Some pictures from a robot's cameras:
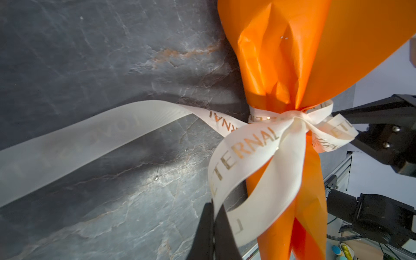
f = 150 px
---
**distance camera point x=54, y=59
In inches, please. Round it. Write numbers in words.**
three inches

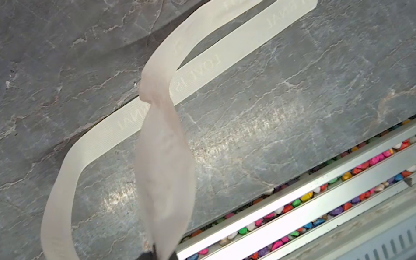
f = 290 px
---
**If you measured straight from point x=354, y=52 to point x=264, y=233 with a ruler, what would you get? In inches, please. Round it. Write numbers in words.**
eight inches

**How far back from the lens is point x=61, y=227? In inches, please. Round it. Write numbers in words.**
ten inches

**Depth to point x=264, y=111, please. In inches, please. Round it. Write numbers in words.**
twelve inches

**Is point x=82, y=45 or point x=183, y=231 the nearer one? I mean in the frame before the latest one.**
point x=82, y=45

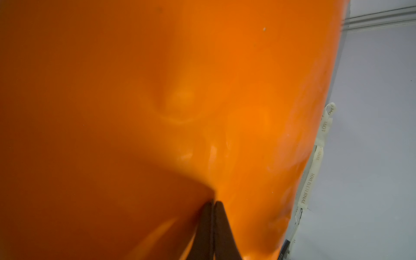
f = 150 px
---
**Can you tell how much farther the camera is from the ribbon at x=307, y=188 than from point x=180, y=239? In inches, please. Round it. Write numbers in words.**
seventeen inches

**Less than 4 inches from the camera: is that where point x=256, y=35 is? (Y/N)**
Y

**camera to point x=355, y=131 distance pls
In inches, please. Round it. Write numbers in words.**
twenty-one inches

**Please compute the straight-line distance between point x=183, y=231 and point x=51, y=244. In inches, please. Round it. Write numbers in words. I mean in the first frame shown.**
four inches

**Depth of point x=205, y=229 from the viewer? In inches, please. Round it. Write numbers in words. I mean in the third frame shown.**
three inches

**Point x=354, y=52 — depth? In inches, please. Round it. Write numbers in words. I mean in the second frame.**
thirteen inches

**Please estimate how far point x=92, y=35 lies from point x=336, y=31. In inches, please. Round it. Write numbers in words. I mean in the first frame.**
six inches

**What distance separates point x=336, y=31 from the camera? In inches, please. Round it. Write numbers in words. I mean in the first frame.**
four inches

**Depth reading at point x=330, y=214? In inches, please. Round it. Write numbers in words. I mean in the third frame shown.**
twenty-four inches

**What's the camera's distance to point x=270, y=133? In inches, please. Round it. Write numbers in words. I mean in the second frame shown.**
twelve inches

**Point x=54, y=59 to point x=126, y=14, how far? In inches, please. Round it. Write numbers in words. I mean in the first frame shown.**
two inches

